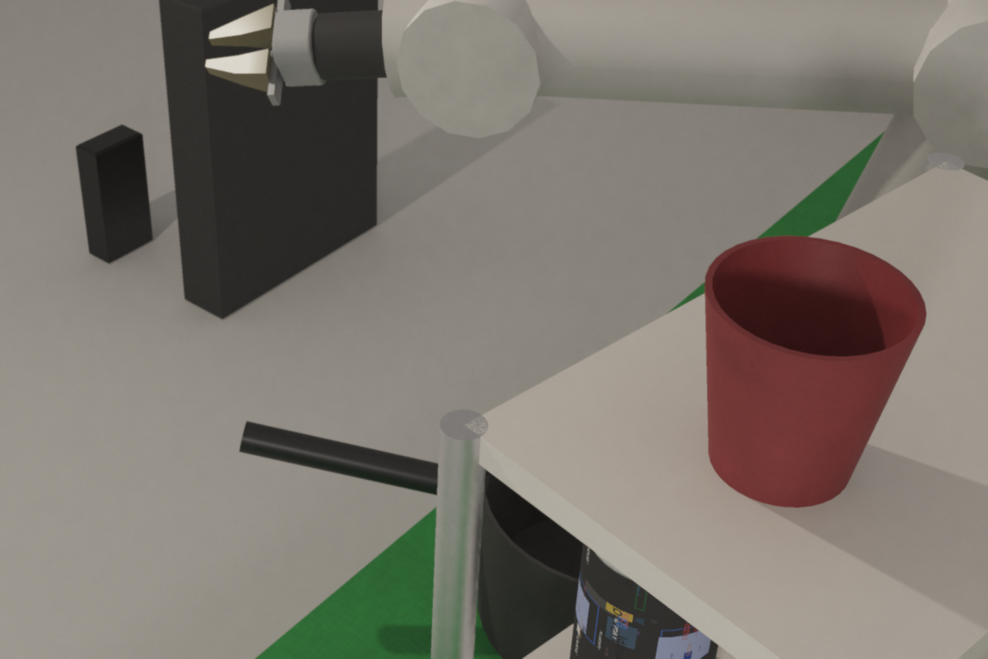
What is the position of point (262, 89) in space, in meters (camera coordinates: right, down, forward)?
(-0.175, -0.181, 1.124)

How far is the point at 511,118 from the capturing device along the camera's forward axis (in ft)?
3.505

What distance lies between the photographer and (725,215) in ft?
9.057

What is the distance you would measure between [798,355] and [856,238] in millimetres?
254

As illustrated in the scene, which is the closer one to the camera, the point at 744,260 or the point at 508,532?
the point at 744,260

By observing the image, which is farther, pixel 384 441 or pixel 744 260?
pixel 384 441

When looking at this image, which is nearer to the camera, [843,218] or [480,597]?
[843,218]

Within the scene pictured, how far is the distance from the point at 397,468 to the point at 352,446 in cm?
3.5

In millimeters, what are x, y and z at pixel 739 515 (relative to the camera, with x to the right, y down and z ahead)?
(101, 76, 612)

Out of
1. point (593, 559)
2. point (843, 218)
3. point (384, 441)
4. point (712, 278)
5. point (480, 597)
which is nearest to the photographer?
point (712, 278)

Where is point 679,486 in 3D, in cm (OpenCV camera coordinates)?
(7.8, 6.6, 62.5)

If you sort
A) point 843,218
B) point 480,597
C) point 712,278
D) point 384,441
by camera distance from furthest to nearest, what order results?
point 384,441 > point 480,597 > point 843,218 > point 712,278

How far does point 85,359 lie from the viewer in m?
2.312

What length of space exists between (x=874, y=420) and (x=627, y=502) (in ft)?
0.344

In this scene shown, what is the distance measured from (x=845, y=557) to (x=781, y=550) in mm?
25

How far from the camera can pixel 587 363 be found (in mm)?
691

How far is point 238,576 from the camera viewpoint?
6.421 feet

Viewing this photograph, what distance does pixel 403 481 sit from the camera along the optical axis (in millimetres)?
1029

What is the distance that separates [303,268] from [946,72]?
170.7cm

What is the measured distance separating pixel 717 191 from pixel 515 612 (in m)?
1.916

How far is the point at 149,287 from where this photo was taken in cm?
247.9

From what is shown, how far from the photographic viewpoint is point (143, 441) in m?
2.165

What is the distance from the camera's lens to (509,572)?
0.999 meters
